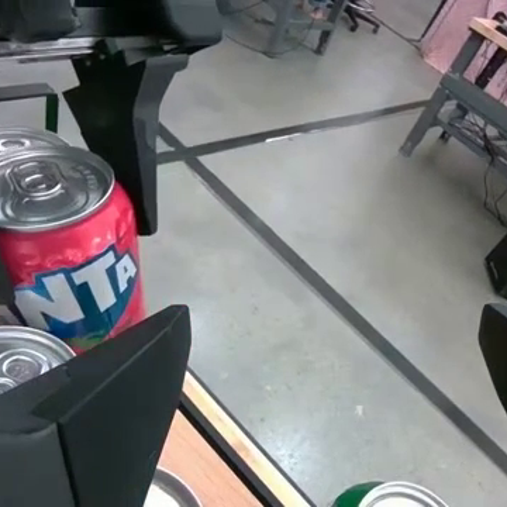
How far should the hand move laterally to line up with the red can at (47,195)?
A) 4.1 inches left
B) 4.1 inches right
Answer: A) 4.1 inches left
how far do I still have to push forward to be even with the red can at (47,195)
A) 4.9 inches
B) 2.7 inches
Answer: B) 2.7 inches
